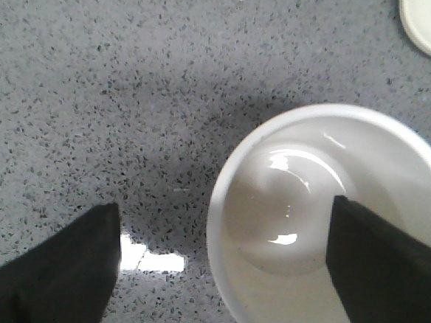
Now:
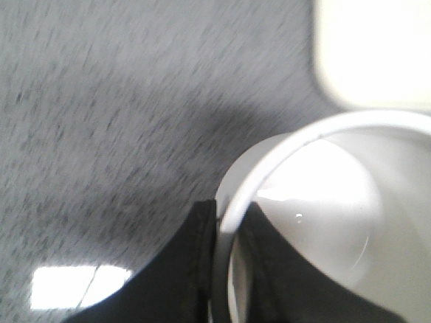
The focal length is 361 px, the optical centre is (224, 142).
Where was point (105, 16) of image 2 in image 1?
out of view
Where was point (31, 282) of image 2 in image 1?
hidden
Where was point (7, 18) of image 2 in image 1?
out of view
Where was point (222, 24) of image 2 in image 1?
out of view
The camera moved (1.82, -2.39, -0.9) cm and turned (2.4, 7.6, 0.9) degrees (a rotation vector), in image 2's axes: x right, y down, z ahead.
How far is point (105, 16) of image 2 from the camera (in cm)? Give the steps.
In image 1: out of view, so can't triangulate
Depth by eye ≈ 23.7 cm
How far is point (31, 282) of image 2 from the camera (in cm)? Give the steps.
In image 1: hidden, so can't triangulate
Depth by eye ≈ 20.7 cm
